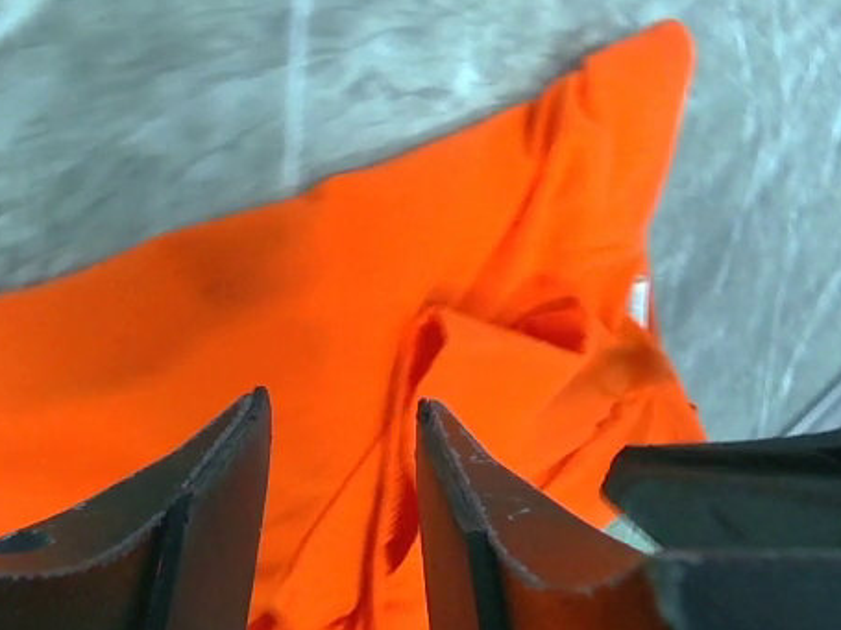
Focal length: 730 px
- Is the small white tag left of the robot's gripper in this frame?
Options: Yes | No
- No
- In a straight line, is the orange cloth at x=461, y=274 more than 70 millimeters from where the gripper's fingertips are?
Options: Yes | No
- Yes
